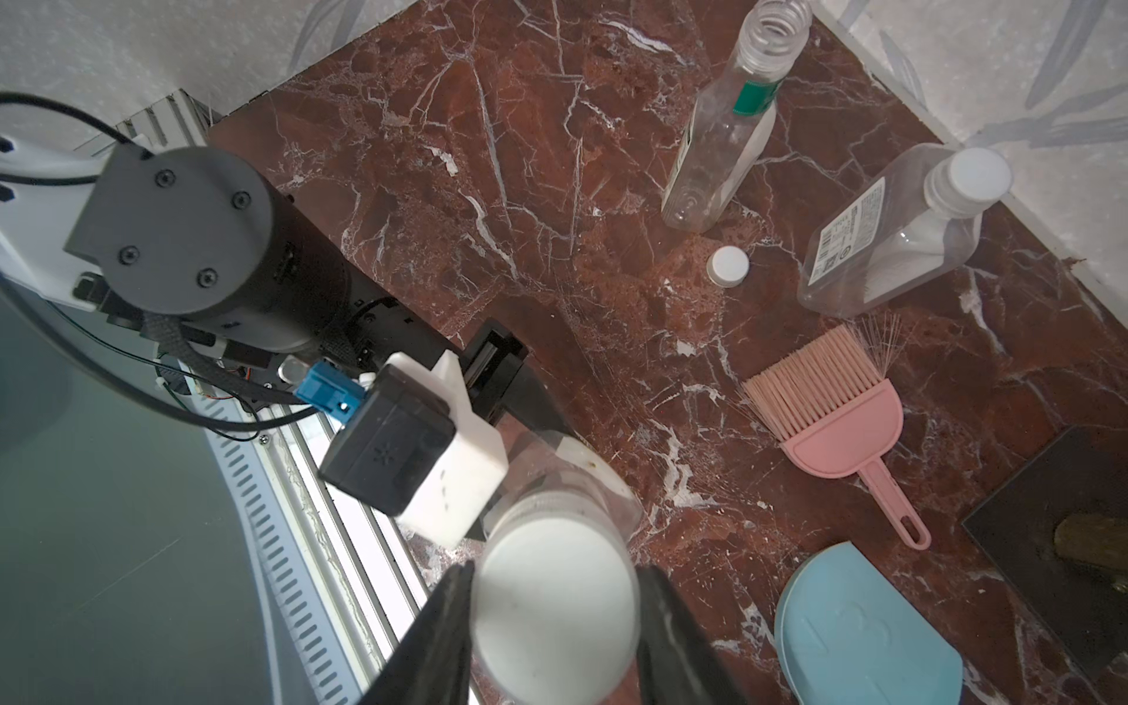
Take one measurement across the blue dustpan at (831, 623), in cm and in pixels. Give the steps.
Actual size ~ 13.7 cm
Opposite edges: (775, 623), (927, 623)
Apparent size = 927 - 775 = 152 px
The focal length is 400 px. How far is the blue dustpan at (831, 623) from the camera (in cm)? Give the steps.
Depth = focal length * actual size / apparent size = 400 * 13.7 / 152 = 36.1 cm
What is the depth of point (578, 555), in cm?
9.1
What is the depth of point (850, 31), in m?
0.495
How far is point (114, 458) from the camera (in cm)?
42.2
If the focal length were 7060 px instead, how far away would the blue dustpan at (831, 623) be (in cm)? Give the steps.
Depth = focal length * actual size / apparent size = 7060 * 13.7 / 152 = 636.3 cm
